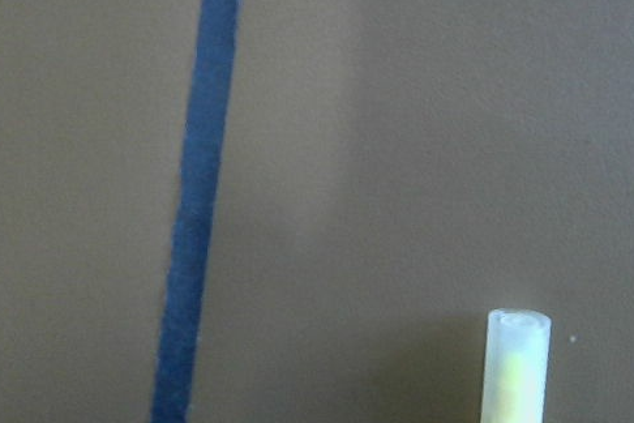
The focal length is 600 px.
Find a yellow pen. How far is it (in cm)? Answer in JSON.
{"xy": [518, 332], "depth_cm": 15.4}
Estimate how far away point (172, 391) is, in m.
0.160
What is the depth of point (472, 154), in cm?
15.6
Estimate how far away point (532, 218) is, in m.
0.158
